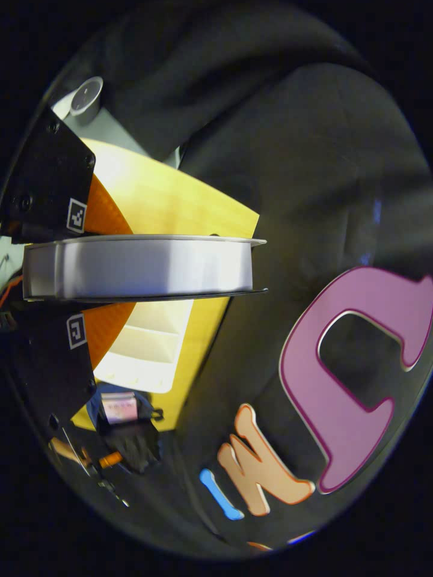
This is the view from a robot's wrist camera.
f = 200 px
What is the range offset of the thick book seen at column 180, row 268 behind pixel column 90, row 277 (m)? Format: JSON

{"result_m": 0.027}

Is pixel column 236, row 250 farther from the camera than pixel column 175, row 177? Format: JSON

{"result": false}

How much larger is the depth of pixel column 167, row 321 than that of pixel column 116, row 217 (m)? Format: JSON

{"result_m": 0.297}

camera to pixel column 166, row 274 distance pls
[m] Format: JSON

{"result_m": 0.106}

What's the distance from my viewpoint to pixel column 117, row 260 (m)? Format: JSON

{"result_m": 0.090}

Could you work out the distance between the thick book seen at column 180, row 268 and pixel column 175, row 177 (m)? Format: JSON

{"result_m": 0.377}

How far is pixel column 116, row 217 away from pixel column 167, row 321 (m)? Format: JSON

{"result_m": 0.322}

